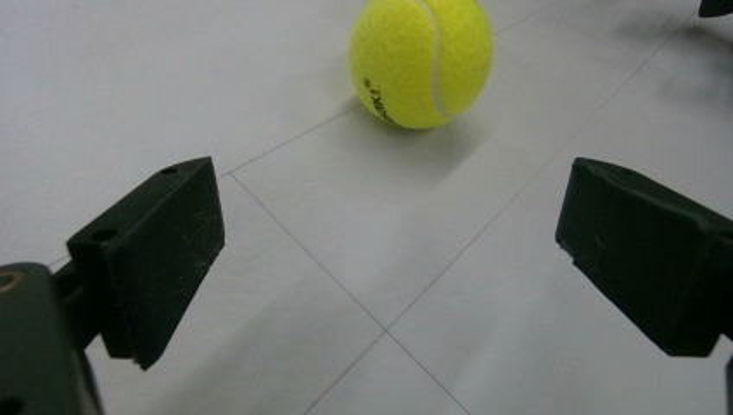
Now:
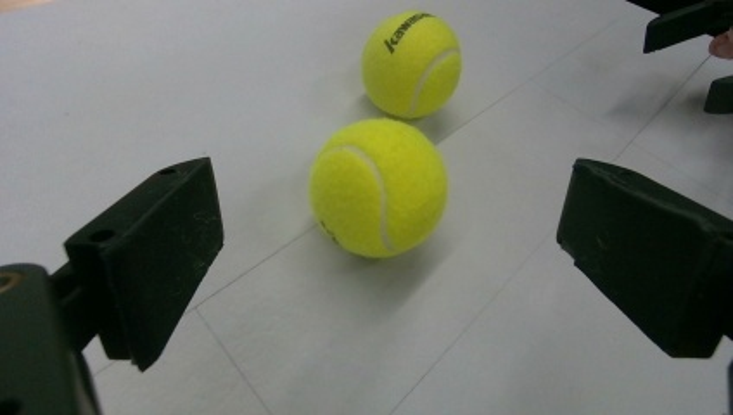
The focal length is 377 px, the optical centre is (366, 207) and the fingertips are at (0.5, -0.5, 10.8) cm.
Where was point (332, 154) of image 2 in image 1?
[380, 4]
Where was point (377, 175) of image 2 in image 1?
[430, 14]
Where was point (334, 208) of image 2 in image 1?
[383, 55]
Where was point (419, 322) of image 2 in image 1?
[464, 192]
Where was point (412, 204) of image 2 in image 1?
[465, 48]
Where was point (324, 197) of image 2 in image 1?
[372, 47]
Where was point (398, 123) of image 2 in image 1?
out of view
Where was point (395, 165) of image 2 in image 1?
[447, 5]
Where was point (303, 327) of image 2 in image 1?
[346, 192]
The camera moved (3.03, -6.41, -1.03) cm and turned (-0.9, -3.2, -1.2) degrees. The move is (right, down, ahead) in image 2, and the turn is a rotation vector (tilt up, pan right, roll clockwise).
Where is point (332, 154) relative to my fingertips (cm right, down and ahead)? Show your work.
In image 1: (380, 4)
Lens distortion: small
With the camera's turn undone = (380, 4) rotated by (0.9, 3.2, 1.2) degrees = (406, -4)
Parallax in y = -4 − 154 = -158 px
Pixels from centre = -4 − 207 = -211 px
Depth = (focal length × move down − pixels from centre × move ahead) ÷ parallax = (377 × (-6.41) − (-211) × (-1.03)) ÷ (-158) = (-2416.57 − 217.33) ÷ (-158) = -2633.9 ÷ (-158) = 16.7 cm
Right of the camera = (x − centre x) × depth ÷ focal length = (332 − 366) × 16.7 ÷ 377 = -1.5 cm
Down from the camera = (y − centre y) × depth ÷ focal length = (154 − 207) × 16.7 ÷ 377 = -2.3 cm
Offset = (right, down, depth) − fingertips = (-1.5, -2.3, 16.7) − (0.5, -0.5, 10.8) = (-2.0, -1.8, 5.9) cm
Between the fingers? no
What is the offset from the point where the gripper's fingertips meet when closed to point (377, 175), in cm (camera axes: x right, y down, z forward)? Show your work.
In image 1: (430, 14)
Lens distortion: small
With the camera's turn undone = (430, 14) rotated by (0.9, 3.2, 1.2) degrees = (457, 6)
Parallax in y = 6 − 175 = -169 px
Pixels from centre = 6 − 207 = -201 px
Depth = (focal length × move down − pixels from centre × move ahead) ÷ parallax = (377 × (-6.41) − (-201) × (-1.03)) ÷ (-169) = (-2416.57 − 207.03) ÷ (-169) = -2623.6 ÷ (-169) = 15.5 cm
Right of the camera = (x − centre x) × depth ÷ focal length = (377 − 366) × 15.5 ÷ 377 = 0.5 cm
Down from the camera = (y − centre y) × depth ÷ focal length = (175 − 207) × 15.5 ÷ 377 = -1.3 cm
Offset = (right, down, depth) − fingertips = (0.5, -1.3, 15.5) − (0.5, -0.5, 10.8) = (0.0, -0.8, 4.7) cm
Between the fingers? no
